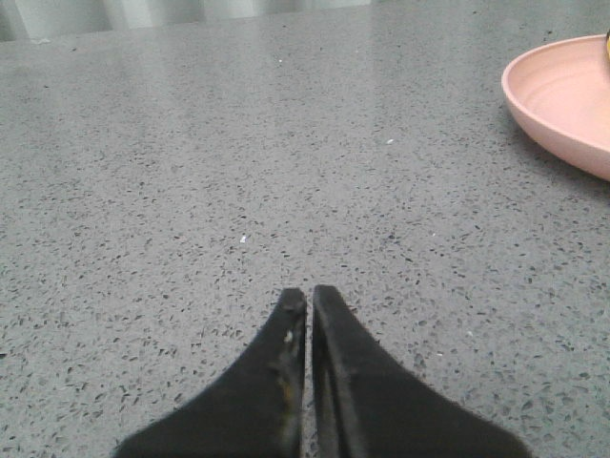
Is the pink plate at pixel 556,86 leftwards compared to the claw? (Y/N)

N

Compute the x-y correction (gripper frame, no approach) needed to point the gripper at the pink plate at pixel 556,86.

You'd move 168 millimeters right and 39 millimeters up.

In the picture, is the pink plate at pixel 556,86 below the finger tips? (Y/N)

N.

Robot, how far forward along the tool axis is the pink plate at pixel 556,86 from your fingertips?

221 millimeters or so.

